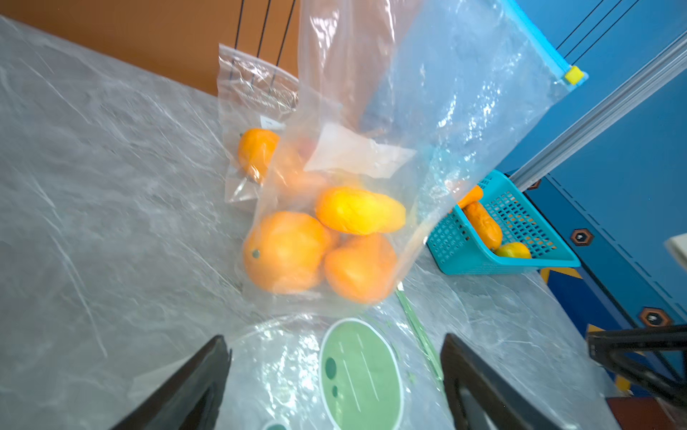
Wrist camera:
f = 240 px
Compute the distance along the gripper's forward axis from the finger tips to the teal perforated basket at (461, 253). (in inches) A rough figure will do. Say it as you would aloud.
ten inches

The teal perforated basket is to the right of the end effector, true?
yes

